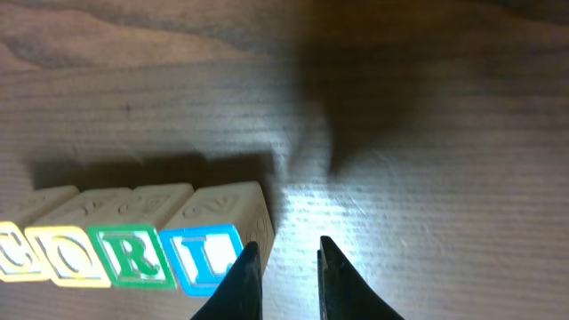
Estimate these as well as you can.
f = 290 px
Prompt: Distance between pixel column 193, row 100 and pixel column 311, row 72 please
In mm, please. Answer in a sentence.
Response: I'd say 46 mm.

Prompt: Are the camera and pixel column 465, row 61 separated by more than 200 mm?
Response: No

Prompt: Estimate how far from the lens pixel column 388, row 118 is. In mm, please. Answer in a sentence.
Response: It's roughly 100 mm from the lens.

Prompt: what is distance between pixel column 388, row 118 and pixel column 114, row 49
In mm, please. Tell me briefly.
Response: Estimated: 105 mm.

